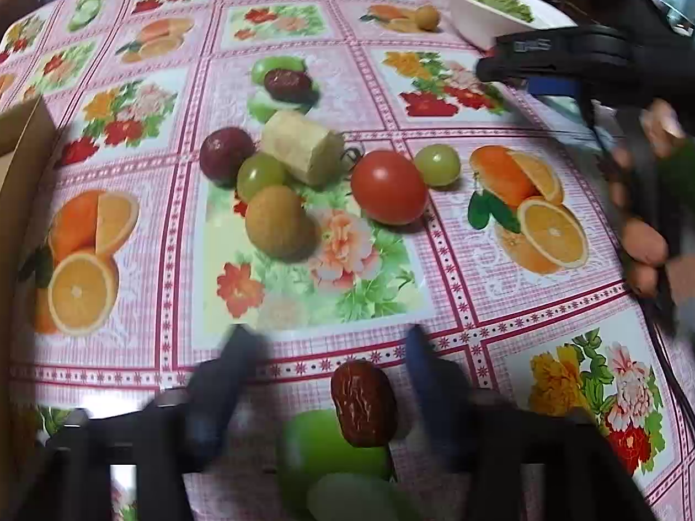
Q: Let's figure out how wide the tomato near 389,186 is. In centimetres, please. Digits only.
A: 3.0
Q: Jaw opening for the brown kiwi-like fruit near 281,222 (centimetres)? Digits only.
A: 2.6
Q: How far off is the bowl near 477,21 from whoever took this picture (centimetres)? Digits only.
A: 22.3
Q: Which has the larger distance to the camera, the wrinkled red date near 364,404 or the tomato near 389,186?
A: tomato
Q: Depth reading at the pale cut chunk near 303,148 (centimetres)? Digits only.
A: 14.6
